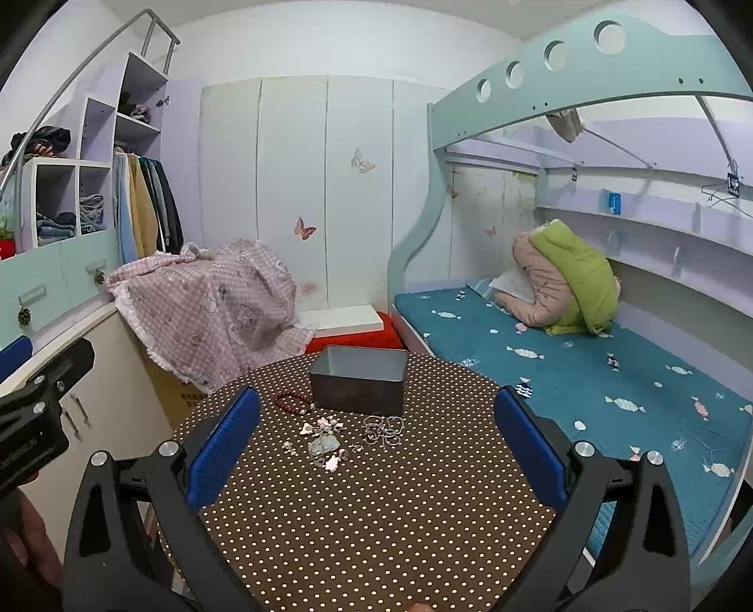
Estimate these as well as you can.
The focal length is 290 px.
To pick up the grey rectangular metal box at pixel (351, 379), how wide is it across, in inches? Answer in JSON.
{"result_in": 5.4}
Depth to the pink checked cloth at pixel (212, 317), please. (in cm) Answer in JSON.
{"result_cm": 87.0}
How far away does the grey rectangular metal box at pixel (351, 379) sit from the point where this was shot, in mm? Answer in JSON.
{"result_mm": 405}
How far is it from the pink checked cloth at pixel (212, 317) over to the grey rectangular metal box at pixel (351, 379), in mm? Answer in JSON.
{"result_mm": 696}
